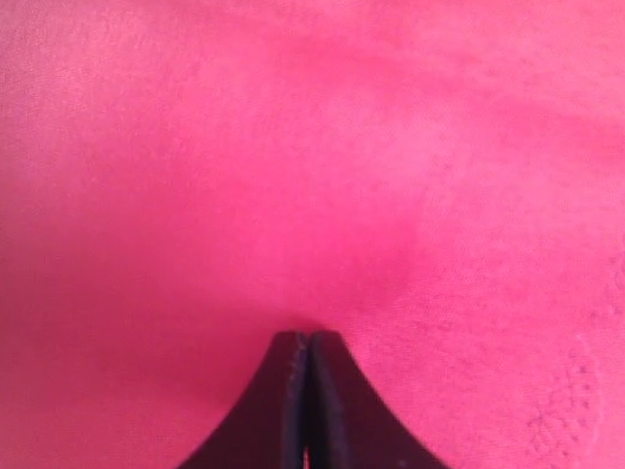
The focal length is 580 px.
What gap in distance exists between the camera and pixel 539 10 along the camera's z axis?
0.11 m

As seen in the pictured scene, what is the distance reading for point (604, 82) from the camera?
106mm

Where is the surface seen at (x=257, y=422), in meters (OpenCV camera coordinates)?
(-0.008, 0.026, 0.083)

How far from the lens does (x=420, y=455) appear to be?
0.08m

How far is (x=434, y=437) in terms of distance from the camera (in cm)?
11.8

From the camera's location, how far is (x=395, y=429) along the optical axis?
3.23 inches

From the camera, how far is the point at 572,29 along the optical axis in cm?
10.5

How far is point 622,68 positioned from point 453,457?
80mm

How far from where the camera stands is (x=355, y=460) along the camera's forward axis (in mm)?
74

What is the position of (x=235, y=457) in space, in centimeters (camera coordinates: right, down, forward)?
(-1.0, 2.8, 7.4)

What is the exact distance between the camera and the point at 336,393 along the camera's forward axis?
91mm

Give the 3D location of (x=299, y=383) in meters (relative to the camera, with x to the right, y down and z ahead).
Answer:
(-0.002, 0.024, 0.095)

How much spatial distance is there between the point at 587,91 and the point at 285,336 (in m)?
0.07

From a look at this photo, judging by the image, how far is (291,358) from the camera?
103 millimetres
